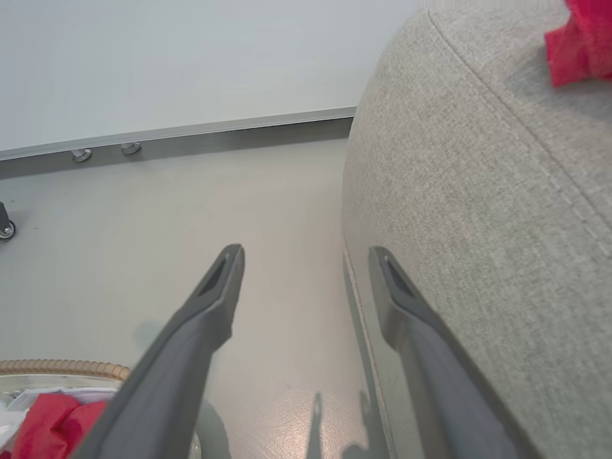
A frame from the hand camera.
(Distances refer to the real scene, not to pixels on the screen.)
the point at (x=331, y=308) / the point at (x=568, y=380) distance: 13.1 inches
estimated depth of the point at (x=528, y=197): 4.3 inches
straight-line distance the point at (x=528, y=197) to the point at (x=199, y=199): 19.9 inches
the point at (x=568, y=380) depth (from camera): 3.5 inches
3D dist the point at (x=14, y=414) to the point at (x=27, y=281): 10.8 inches
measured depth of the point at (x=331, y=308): 16.3 inches
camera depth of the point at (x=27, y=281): 18.2 inches
